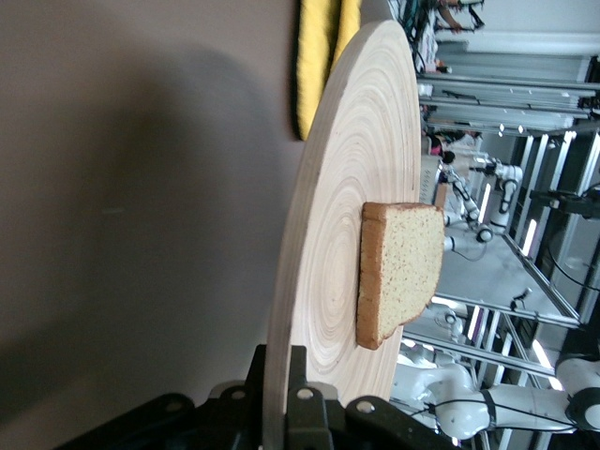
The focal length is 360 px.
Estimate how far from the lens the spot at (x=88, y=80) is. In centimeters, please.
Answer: Approx. 15.4 centimeters.
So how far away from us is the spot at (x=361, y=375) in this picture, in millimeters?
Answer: Approx. 251 millimeters.
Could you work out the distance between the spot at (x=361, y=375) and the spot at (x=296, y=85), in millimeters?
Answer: Approx. 284 millimeters.
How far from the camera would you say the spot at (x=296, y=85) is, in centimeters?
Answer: Approx. 37.7 centimeters.
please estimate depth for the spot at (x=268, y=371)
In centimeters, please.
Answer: Approx. 11.7 centimeters.
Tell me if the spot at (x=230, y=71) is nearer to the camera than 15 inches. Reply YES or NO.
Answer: YES.
